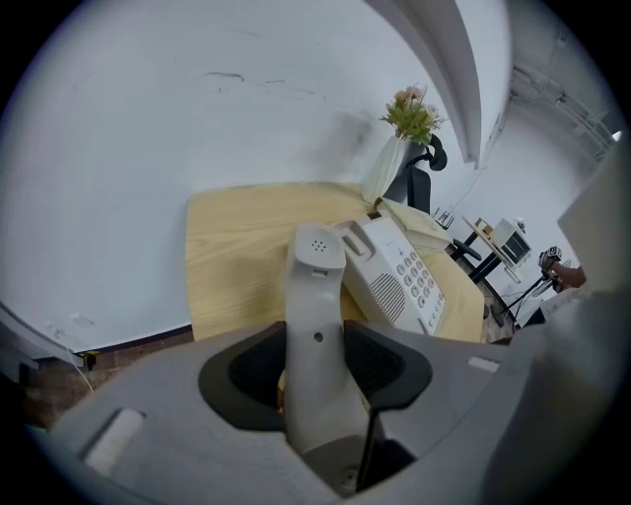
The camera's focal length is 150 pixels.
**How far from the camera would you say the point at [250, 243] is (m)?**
roughly 0.230 m

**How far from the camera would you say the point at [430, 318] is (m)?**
roughly 0.176 m

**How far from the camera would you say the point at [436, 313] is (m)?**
roughly 0.186 m

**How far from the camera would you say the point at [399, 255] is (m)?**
roughly 0.215 m

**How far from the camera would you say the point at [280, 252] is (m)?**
roughly 0.234 m

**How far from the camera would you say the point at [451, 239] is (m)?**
roughly 0.364 m

